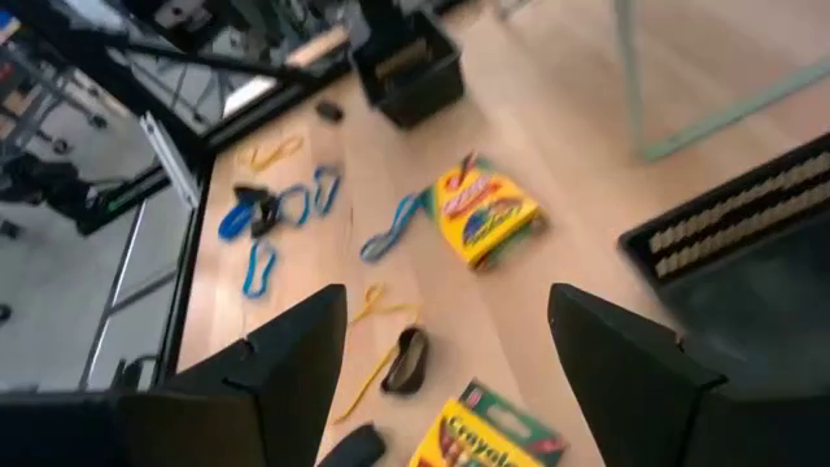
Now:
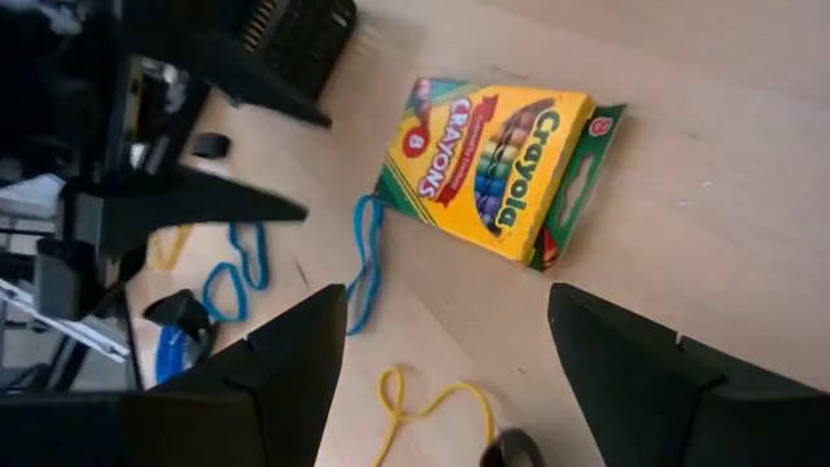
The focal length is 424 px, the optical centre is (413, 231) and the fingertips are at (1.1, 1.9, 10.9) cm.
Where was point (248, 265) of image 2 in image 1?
[319, 196]
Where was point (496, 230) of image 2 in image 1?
[465, 244]
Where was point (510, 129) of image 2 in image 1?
[499, 202]
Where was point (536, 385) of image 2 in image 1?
[445, 320]
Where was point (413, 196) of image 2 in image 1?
[437, 207]
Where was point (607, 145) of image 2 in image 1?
[532, 235]
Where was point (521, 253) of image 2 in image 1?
[471, 261]
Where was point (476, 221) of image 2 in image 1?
[459, 235]
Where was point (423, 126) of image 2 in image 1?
[461, 177]
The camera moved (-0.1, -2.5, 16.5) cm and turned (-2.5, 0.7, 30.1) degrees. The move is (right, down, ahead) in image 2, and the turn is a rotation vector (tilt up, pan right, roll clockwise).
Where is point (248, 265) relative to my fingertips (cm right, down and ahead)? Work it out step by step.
Same point in image 1: (319, 196)
Lens distortion: small
Corrected for the turn = (319, 196) rotated by (2.5, -0.7, -30.1) degrees = (304, 232)
Disparity in x = 304 − 248 = 56 px
Pixels from centre = 304 − 413 = -109 px
Depth = (focal length × move right − pixels from centre × move ahead) ÷ disparity = (424 × (-0.1) − (-109) × 16.5) ÷ 56 = (-42.4 − (-1798.5)) ÷ 56 = 1756.1 ÷ 56 = 31.4 cm
Right of the camera = (x − centre x) × depth ÷ focal length = (248 − 413) × 31.4 ÷ 424 = -12.2 cm
Down from the camera = (y − centre y) × depth ÷ focal length = (265 − 231) × 31.4 ÷ 424 = 2.5 cm
Offset = (right, down, depth) − fingertips = (-12.2, 2.5, 31.4) − (1.1, 1.9, 10.9) = (-13.3, 0.6, 20.5) cm
If I closed now, would that point be between the fingertips? no
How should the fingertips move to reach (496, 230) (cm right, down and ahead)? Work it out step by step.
Same point in image 1: (465, 244)
Lens distortion: small
Corrected for the turn = (465, 244) rotated by (2.5, -0.7, -30.1) degrees = (455, 200)
Disparity in x = 455 − 496 = -41 px
Pixels from centre = 455 − 413 = 42 px
Depth = (focal length × move right − pixels from centre × move ahead) ÷ disparity = (424 × (-0.1) − 42 × 16.5) ÷ (-41) = (-42.4 − 693) ÷ (-41) = -735.4 ÷ (-41) = 17.9 cm
Right of the camera = (x − centre x) × depth ÷ focal length = (496 − 413) × 17.9 ÷ 424 = 3.5 cm
Down from the camera = (y − centre y) × depth ÷ focal length = (230 − 231) × 17.9 ÷ 424 = 0.0 cm
Offset = (right, down, depth) − fingertips = (3.5, 0.0, 17.9) − (1.1, 1.9, 10.9) = (2.4, -1.9, 7.0) cm
If I closed now, would that point be between the fingertips? no
